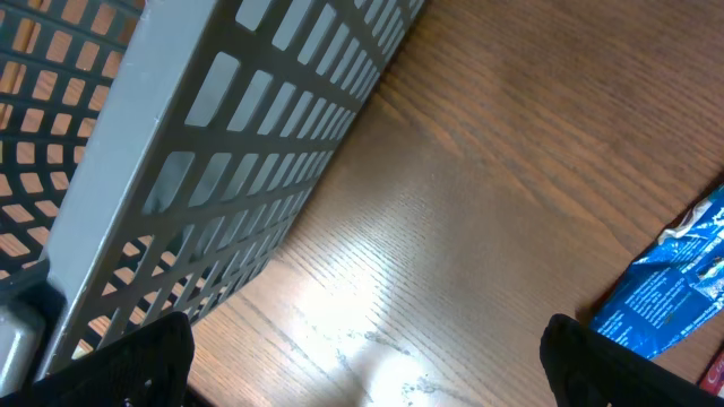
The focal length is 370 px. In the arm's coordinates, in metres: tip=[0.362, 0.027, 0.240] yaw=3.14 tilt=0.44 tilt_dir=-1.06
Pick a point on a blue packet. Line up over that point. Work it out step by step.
Blue packet: at (668, 299)
Spot straight below the gripper: (426, 222)
Error right in the image ≈ 0.184 m
Error up in the image ≈ -0.049 m
Image right, in the arm's axes = (cos(yaw), sin(yaw)) = (cos(3.14), sin(3.14)) = (-1.000, 0.002)
Image up, in the arm's axes = (-sin(yaw), cos(yaw)) = (-0.002, -1.000)
Move = error right × image right + error up × image up = 0.184 × (-1.000, 0.002) + (-0.049) × (-0.002, -1.000) = (-0.184, 0.049) m
New position = tip + move = (0.362, 0.027) + (-0.184, 0.049) = (0.178, 0.076) m
Distance to move = √((-0.184)² + 0.049²) = 0.190 m
Lined up before moving (within 0.02 m)? 0.190 ≥ 0.02, so no
